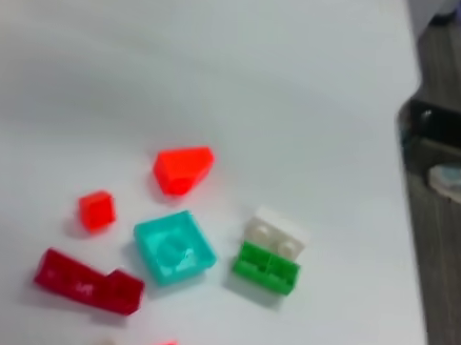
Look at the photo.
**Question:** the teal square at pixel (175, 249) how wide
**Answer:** about 3.3 cm

